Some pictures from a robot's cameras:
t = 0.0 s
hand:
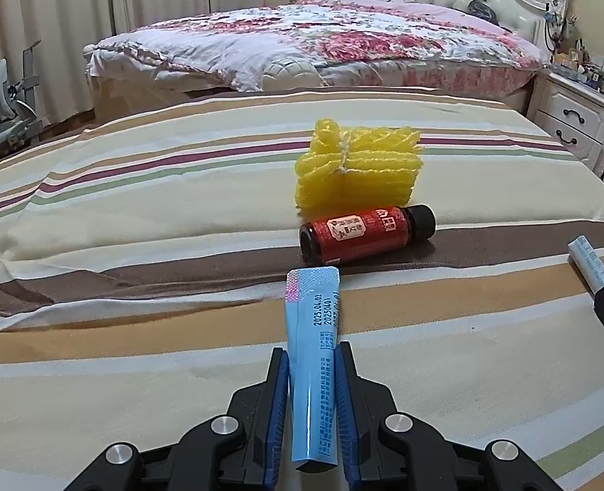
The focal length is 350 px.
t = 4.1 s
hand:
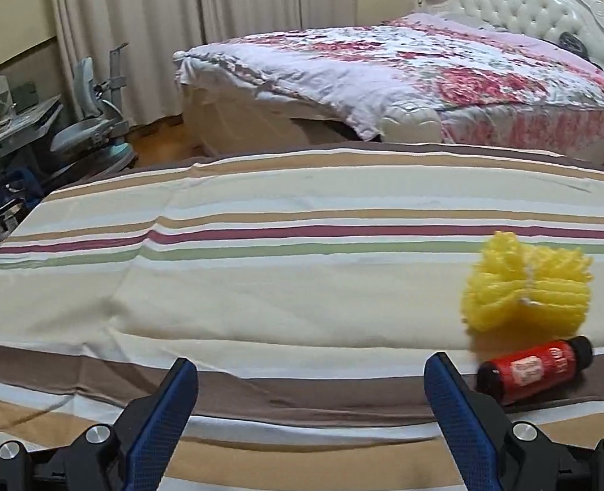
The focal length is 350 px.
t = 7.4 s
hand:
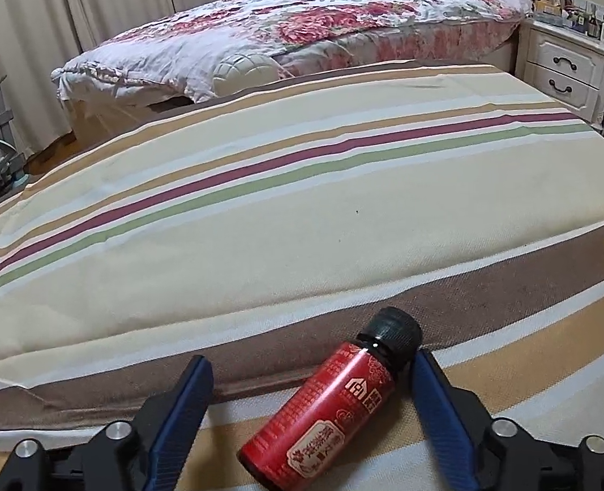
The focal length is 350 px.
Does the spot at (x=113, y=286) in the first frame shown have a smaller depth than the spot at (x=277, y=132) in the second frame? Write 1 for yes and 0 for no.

1

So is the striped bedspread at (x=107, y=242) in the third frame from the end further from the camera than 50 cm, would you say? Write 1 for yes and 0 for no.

0

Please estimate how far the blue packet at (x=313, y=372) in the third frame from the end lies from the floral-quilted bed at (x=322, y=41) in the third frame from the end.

66.2 cm.

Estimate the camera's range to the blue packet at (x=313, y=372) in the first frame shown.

11.3 cm.

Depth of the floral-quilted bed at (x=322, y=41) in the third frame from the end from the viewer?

60.1 cm.

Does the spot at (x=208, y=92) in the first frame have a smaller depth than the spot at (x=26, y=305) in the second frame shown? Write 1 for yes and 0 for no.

0

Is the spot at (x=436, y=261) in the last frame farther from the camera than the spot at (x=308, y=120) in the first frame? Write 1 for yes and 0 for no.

0

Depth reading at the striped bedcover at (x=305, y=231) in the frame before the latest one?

25.3 cm.

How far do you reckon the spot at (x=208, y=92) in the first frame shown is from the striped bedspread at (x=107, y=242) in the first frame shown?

54.2 cm.

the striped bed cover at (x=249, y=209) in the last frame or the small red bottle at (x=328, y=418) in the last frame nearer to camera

The small red bottle.

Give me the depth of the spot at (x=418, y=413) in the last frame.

10.0 cm.

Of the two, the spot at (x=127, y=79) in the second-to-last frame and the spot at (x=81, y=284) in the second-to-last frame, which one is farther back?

The spot at (x=127, y=79) in the second-to-last frame.

